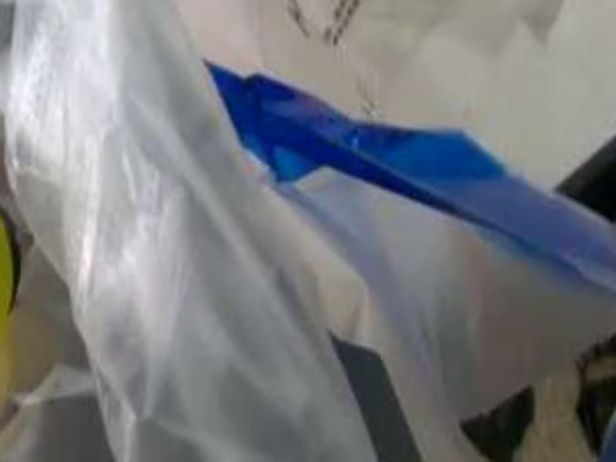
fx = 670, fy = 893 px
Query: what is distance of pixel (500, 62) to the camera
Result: About 16.4 inches
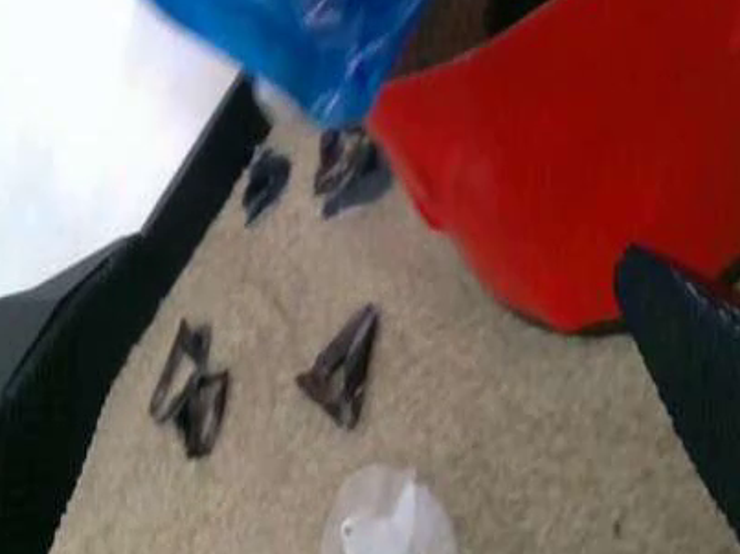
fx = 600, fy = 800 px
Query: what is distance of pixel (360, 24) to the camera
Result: About 5.2 inches
